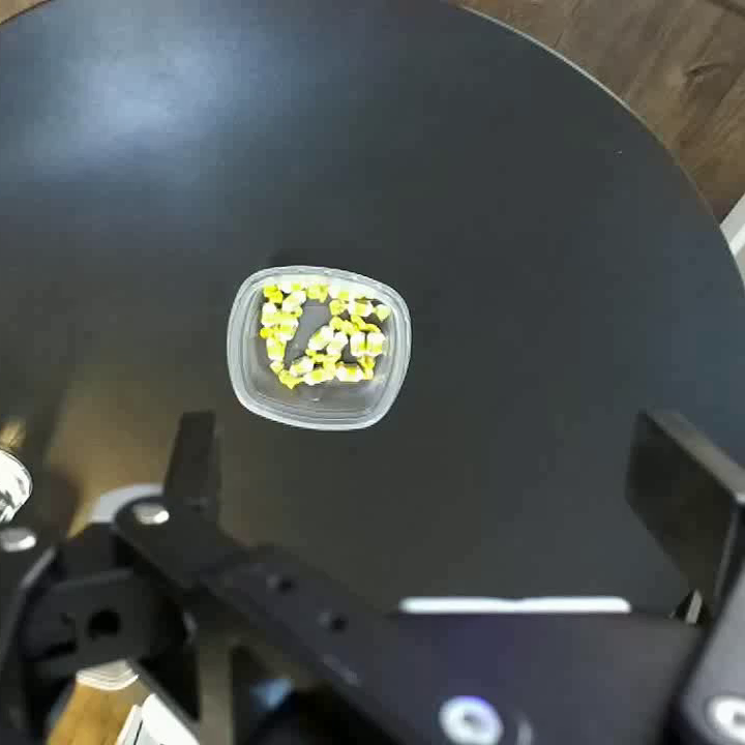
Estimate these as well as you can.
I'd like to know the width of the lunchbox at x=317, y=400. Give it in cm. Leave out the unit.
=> 17.8
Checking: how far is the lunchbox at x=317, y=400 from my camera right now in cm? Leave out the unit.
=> 80.4
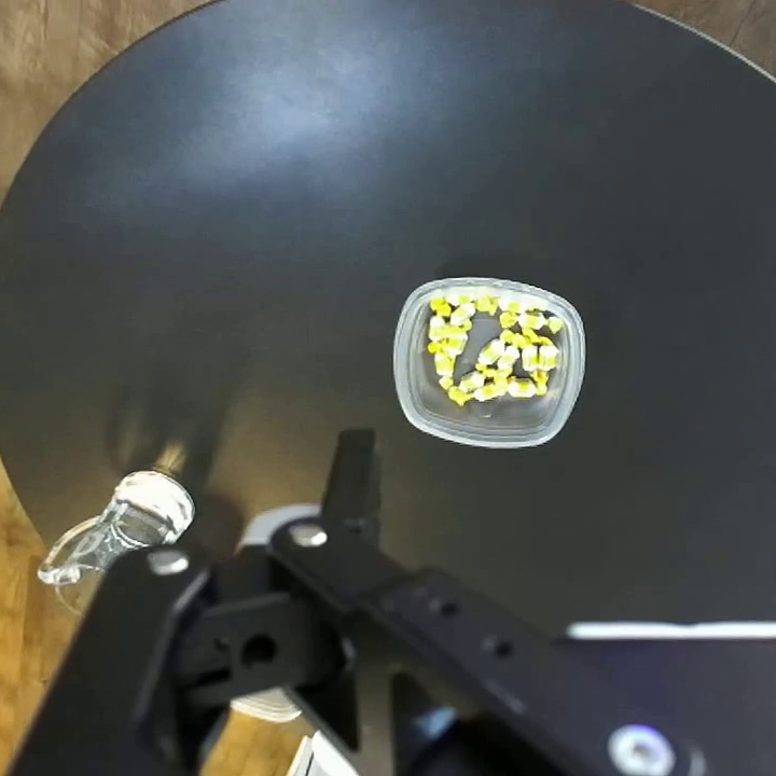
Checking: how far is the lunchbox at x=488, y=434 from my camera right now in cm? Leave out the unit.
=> 79.5
